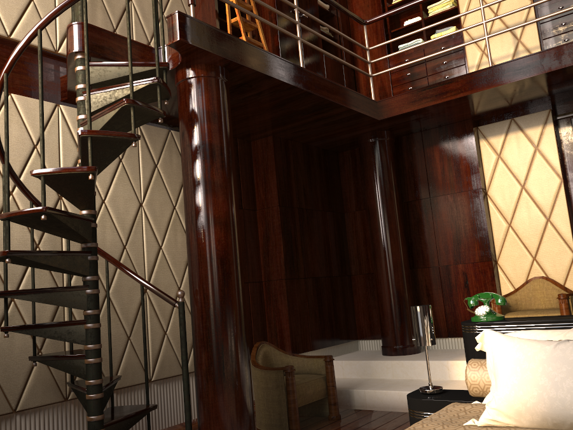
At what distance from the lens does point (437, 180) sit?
4.99 meters

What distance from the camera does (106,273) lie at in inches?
128

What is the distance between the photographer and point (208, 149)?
124 inches

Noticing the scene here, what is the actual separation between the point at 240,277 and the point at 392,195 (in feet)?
7.13

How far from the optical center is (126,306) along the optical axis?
3632mm

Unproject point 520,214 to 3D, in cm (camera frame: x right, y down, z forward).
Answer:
(191, 0, 464)

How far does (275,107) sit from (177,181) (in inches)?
35.6

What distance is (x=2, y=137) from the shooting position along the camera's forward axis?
10.3ft

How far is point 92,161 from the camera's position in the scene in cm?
250

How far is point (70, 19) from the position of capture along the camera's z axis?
361 centimetres

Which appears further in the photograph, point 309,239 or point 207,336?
point 309,239

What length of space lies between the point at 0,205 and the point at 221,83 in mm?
1399

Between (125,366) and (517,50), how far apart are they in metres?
3.93

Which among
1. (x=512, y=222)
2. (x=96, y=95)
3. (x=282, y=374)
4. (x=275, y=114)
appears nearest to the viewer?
(x=96, y=95)

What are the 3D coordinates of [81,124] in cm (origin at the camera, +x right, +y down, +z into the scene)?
(-106, -47, 290)

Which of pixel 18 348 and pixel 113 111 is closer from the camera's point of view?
pixel 113 111

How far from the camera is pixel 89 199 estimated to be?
2.75 m

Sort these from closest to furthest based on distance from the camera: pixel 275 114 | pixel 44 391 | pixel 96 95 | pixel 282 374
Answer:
pixel 96 95 → pixel 44 391 → pixel 282 374 → pixel 275 114

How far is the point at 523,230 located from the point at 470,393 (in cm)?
257

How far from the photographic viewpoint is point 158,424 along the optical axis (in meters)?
3.71

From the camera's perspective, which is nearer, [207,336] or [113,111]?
[113,111]

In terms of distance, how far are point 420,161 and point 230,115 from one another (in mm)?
2355

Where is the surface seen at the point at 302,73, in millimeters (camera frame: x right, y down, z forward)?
(107, -956, 3794)
